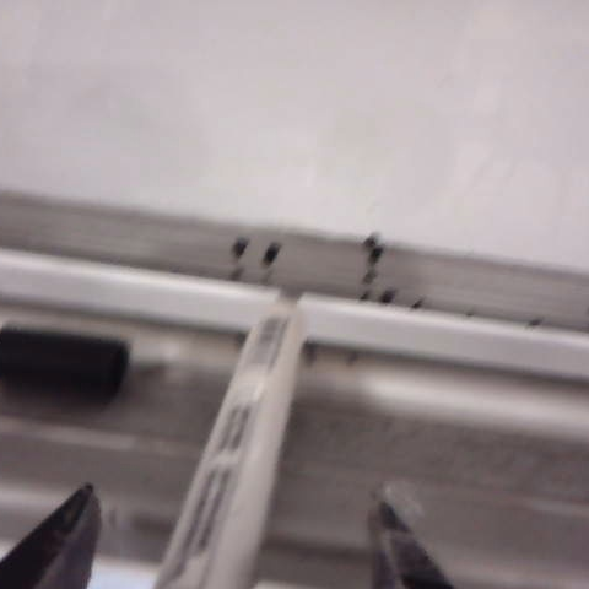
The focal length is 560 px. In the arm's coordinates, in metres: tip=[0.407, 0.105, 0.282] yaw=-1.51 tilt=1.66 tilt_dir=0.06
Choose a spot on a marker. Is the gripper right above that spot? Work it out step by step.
Marker: at (242, 455)
Going straight down, the gripper lands at: (232, 509)
Gap right in the picture ≈ 0.001 m
Gap up in the picture ≈ 0.012 m
Picture right, in the arm's axes = (cos(yaw), sin(yaw)) = (cos(-1.51), sin(-1.51)) = (0.061, -0.998)
Picture up, in the arm's axes = (-sin(yaw), cos(yaw)) = (0.998, 0.061)
Move = gap right · picture right + gap up · picture up = 0.001 · (0.061, -0.998) + 0.012 · (0.998, 0.061) = (0.012, 0.000) m
New position = tip + move = (0.407, 0.105) + (0.012, 0.000) = (0.419, 0.105) m
Distance to move = √(0.012² + 0.000²) = 0.012 m
Lined up (within 0.02 m)? 0.012 < 0.02, so yes
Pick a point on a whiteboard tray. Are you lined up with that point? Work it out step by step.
Whiteboard tray: at (523, 406)
Going straight down, the gripper lands at: (232, 509)
Gap right in the picture ≈ 0.076 m
Gap up in the picture ≈ 0.059 m
Picture right, in the arm's axes = (cos(yaw), sin(yaw)) = (cos(-1.51), sin(-1.51)) = (0.061, -0.998)
Picture up, in the arm's axes = (-sin(yaw), cos(yaw)) = (0.998, 0.061)
Move = gap right · picture right + gap up · picture up = 0.076 · (0.061, -0.998) + 0.059 · (0.998, 0.061) = (0.064, -0.072) m
New position = tip + move = (0.407, 0.105) + (0.064, -0.072) = (0.471, 0.033) m
Distance to move = √(0.064² + (-0.072)²) = 0.096 m
Lined up (within 0.02 m)? 0.096 ≥ 0.02, so no
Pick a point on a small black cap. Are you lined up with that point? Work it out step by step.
Small black cap: at (58, 358)
Going straight down, the gripper lands at: (232, 509)
Gap right in the picture ≈ -0.050 m
Gap up in the picture ≈ 0.051 m
Picture right, in the arm's axes = (cos(yaw), sin(yaw)) = (cos(-1.51), sin(-1.51)) = (0.061, -0.998)
Picture up, in the arm's axes = (-sin(yaw), cos(yaw)) = (0.998, 0.061)
Move = gap right · picture right + gap up · picture up = -0.050 · (0.061, -0.998) + 0.051 · (0.998, 0.061) = (0.048, 0.053) m
New position = tip + move = (0.407, 0.105) + (0.048, 0.053) = (0.455, 0.158) m
Distance to move = √(0.048² + 0.053²) = 0.072 m
Lined up (within 0.02 m)? 0.072 ≥ 0.02, so no
